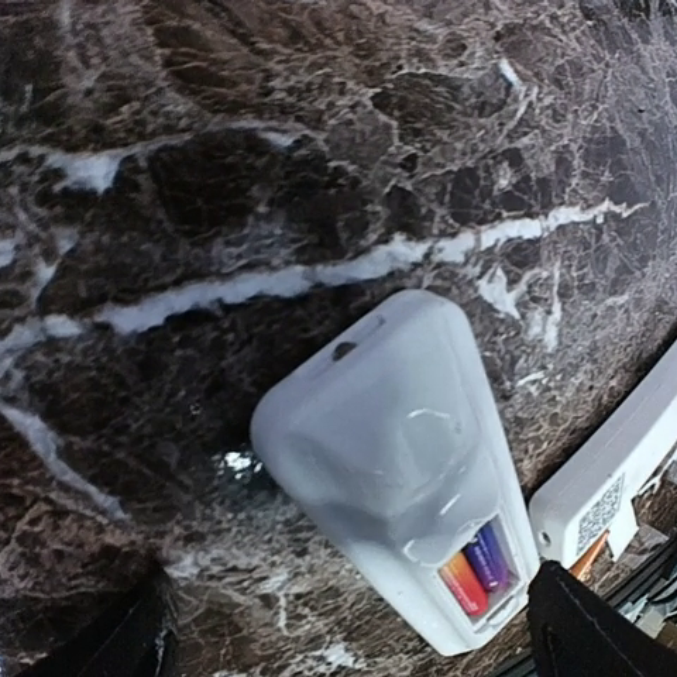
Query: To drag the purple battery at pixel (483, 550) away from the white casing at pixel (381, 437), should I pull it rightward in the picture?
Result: Yes.
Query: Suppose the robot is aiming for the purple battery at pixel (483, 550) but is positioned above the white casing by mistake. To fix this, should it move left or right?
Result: Right.
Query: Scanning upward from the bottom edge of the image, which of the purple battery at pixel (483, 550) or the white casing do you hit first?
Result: The purple battery.
